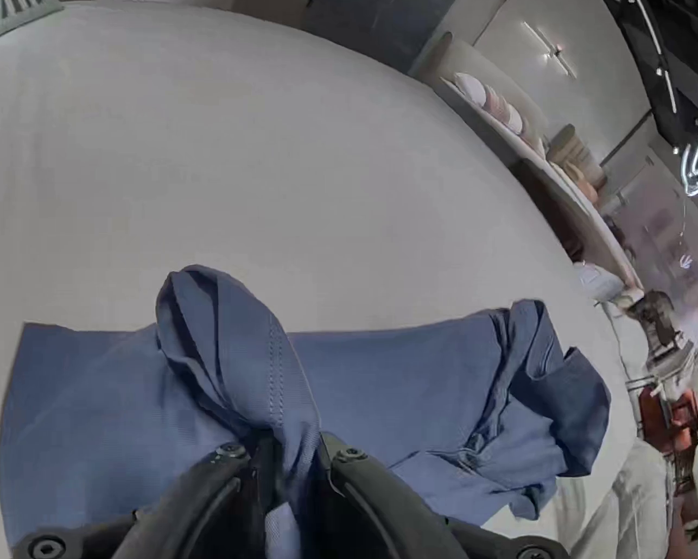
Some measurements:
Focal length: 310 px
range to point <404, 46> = 2.367 meters
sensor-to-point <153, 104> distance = 0.252 meters
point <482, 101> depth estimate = 2.313 meters
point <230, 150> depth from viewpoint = 0.257 meters
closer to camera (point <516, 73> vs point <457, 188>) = Point <457, 188>
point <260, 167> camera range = 0.261 meters
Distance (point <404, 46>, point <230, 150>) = 3.021 meters
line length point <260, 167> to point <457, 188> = 0.342 meters
